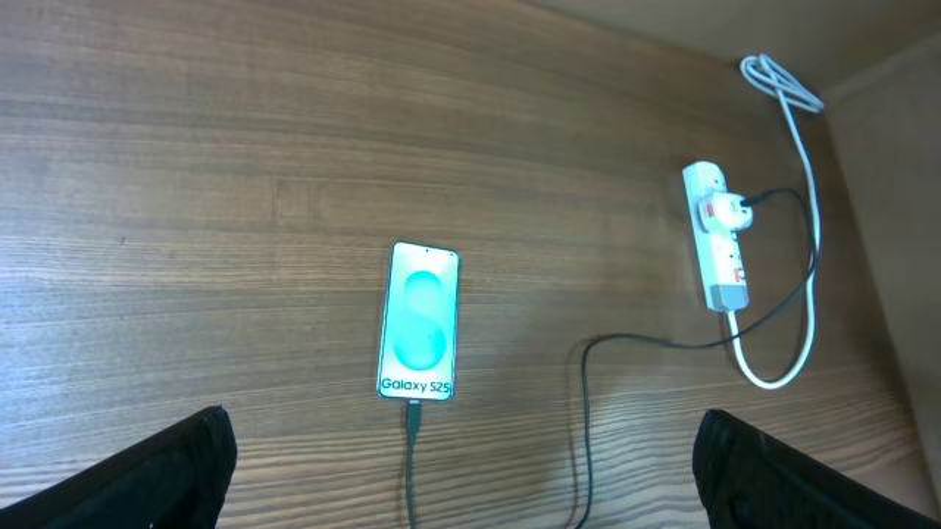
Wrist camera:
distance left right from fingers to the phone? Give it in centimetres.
4.8 to the left

